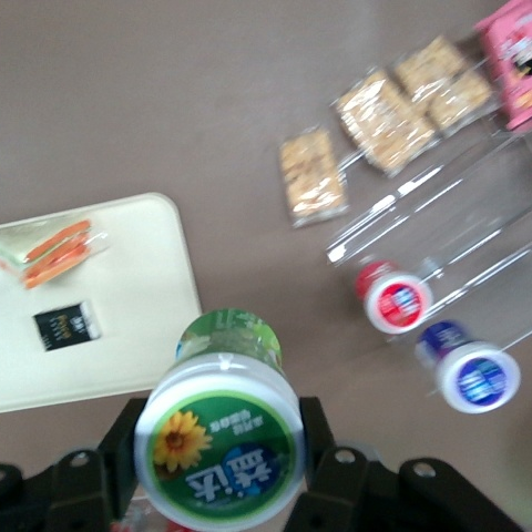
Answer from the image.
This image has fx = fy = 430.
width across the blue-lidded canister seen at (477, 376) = 56 millimeters
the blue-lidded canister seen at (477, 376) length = 92 millimeters
